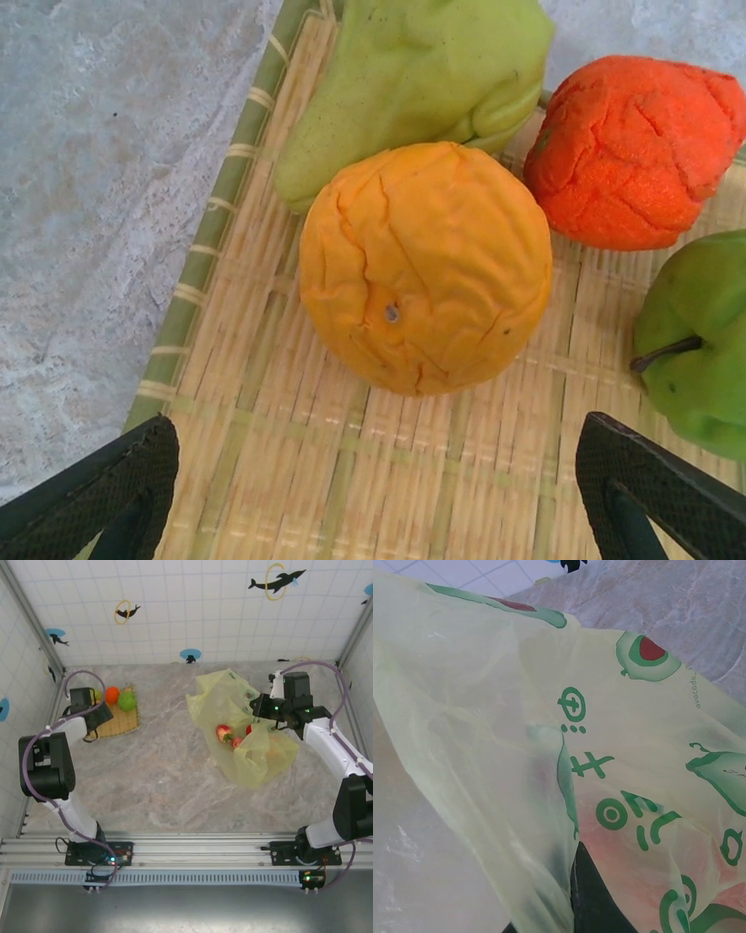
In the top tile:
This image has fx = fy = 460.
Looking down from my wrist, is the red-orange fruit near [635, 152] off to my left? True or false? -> False
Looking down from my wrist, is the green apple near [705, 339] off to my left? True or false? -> False
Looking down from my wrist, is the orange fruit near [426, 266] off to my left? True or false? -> False
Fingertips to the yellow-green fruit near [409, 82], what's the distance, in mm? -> 86 millimetres
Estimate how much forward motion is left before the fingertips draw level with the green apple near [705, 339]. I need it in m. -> 0.033 metres
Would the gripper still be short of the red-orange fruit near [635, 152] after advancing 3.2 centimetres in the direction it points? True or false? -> True
